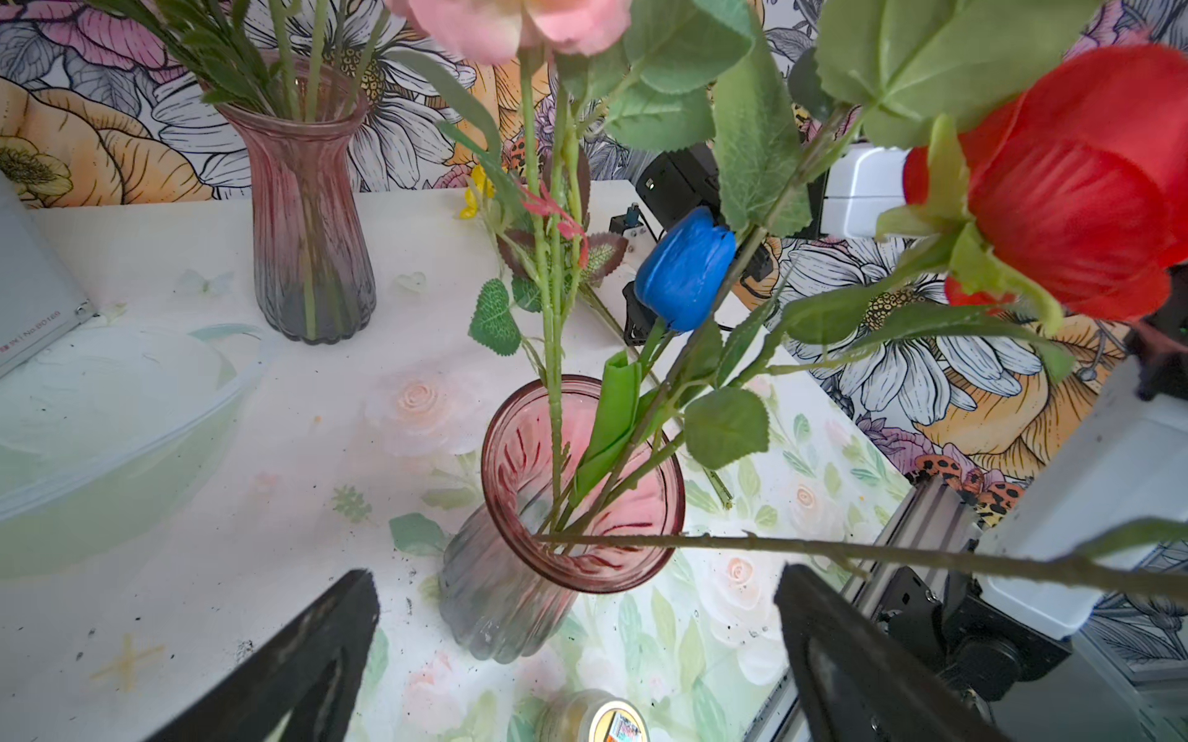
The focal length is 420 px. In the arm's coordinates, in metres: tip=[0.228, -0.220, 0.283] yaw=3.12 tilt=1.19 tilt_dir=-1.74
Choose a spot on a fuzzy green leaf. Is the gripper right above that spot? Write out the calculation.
Fuzzy green leaf: pixel (658, 122)
Spot straight below the gripper: (454, 686)
Gap right in the image: about 0.011 m
Gap up in the image: about 0.128 m
Image right, in the arm's axes = (cos(yaw), sin(yaw)) = (cos(3.12), sin(3.12)) = (-1.000, 0.022)
Image up, in the arm's axes = (-sin(yaw), cos(yaw)) = (-0.022, -1.000)
Move = gap right * image right + gap up * image up = 0.011 * (-1.000, 0.022) + 0.128 * (-0.022, -1.000) = (-0.014, -0.128) m
New position = tip + move = (0.228, -0.220) + (-0.014, -0.128) = (0.214, -0.348) m
Distance to move = sqrt((-0.014)^2 + (-0.128)^2) = 0.129 m
Lined up (within 0.02 m)? 0.129 >= 0.02, so no
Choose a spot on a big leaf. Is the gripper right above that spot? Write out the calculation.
Big leaf: pixel (922, 60)
Spot straight below the gripper: (454, 686)
Gap right in the image: about 0.076 m
Gap up in the image: about 0.121 m
Image right, in the arm's axes = (cos(yaw), sin(yaw)) = (cos(3.12), sin(3.12)) = (-1.000, 0.022)
Image up, in the arm's axes = (-sin(yaw), cos(yaw)) = (-0.022, -1.000)
Move = gap right * image right + gap up * image up = 0.076 * (-1.000, 0.022) + 0.121 * (-0.022, -1.000) = (-0.079, -0.119) m
New position = tip + move = (0.228, -0.220) + (-0.079, -0.119) = (0.149, -0.339) m
Distance to move = sqrt((-0.079)^2 + (-0.119)^2) = 0.143 m
Lined up (within 0.02 m)? 0.143 >= 0.02, so no
